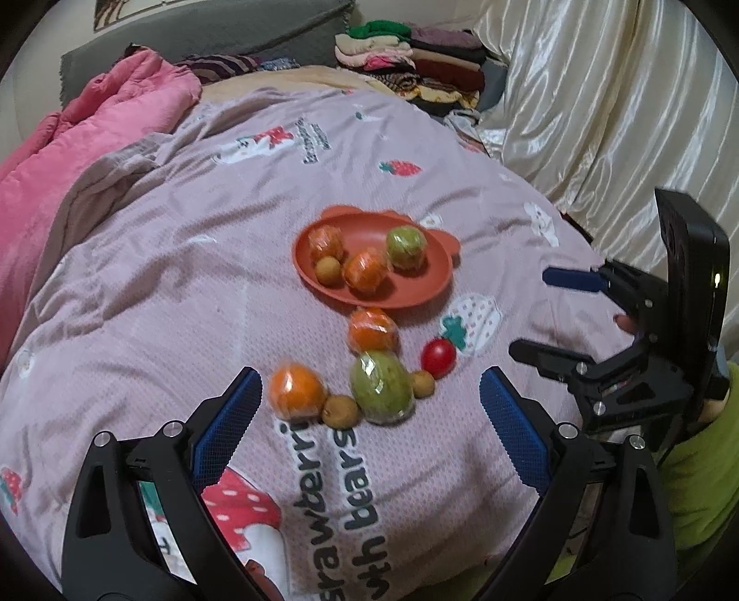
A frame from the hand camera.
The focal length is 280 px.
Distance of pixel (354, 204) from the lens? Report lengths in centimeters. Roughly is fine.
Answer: It's 34 cm away.
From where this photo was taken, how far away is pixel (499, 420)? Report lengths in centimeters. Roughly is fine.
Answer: Around 9 cm.
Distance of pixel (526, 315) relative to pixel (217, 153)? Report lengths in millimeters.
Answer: It comes to 507 mm.
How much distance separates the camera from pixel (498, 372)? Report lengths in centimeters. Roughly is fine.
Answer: Maybe 10 cm.
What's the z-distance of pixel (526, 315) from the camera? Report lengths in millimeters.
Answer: Roughly 271 mm from the viewpoint.
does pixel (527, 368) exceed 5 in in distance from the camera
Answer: Yes
